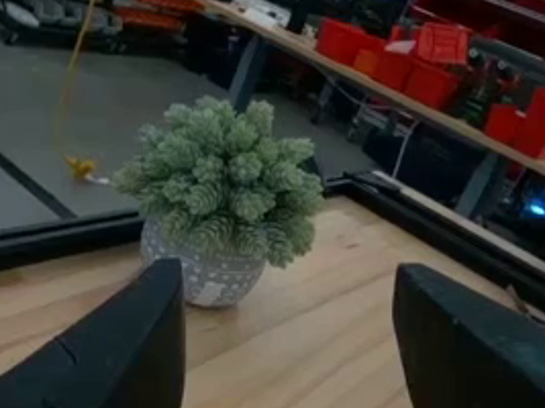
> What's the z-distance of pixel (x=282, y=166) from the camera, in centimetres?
44.0 centimetres
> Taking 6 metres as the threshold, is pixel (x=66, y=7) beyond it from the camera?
no
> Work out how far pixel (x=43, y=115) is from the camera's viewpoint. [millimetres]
3016 millimetres
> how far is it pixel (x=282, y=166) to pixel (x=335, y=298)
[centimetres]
18.1 centimetres
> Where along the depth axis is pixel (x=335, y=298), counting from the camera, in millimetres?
578 millimetres
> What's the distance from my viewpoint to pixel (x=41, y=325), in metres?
0.393 metres
